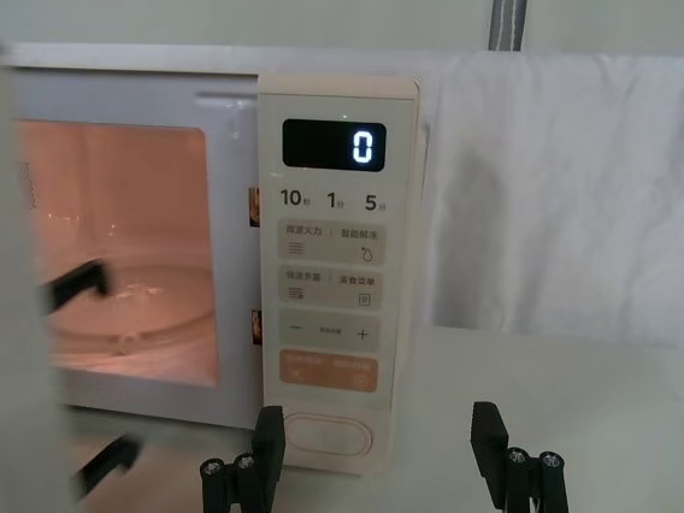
farther from camera: the point at <169, 317> than the point at <314, 55>?
no
Find the depth of the point at <438, 234>.
58.6 cm
Determine whether the point at <113, 1> is located at a distance greater than 40 cm from the camera.
yes
distance camera the point at <189, 184>
58.3 cm
